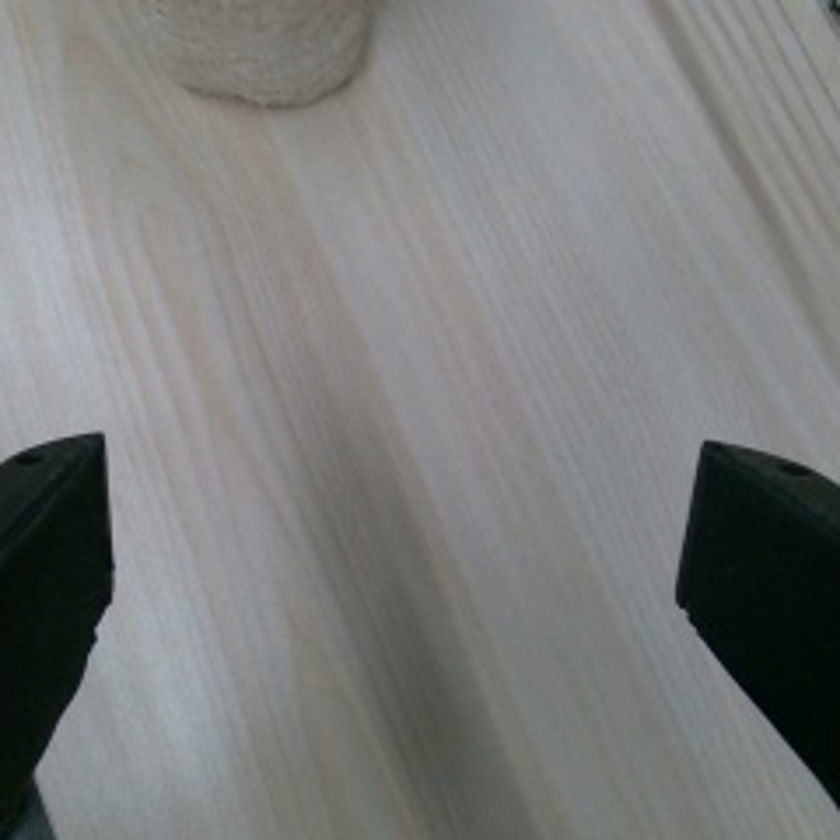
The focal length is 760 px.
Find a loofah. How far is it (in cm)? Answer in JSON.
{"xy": [264, 50], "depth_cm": 18.6}
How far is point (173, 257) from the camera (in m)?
0.18
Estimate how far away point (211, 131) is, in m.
0.19
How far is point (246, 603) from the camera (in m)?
0.17
